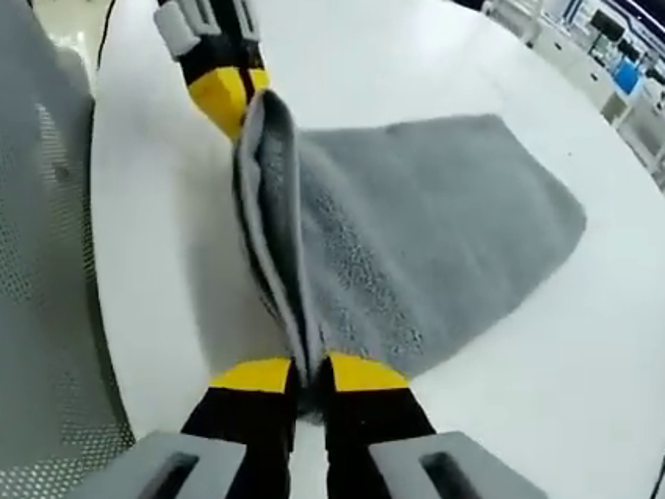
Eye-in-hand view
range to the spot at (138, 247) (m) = 0.17
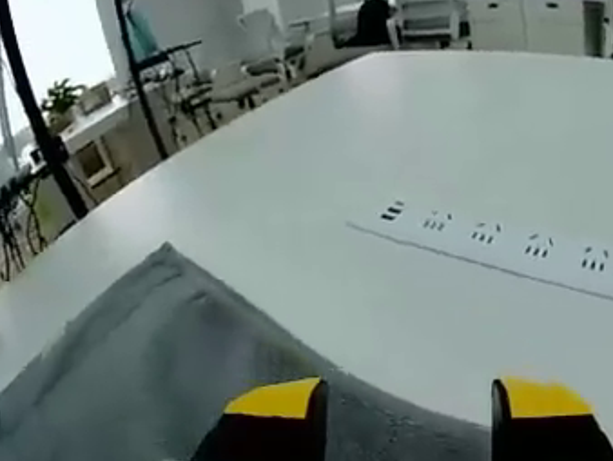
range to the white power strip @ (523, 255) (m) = 0.23
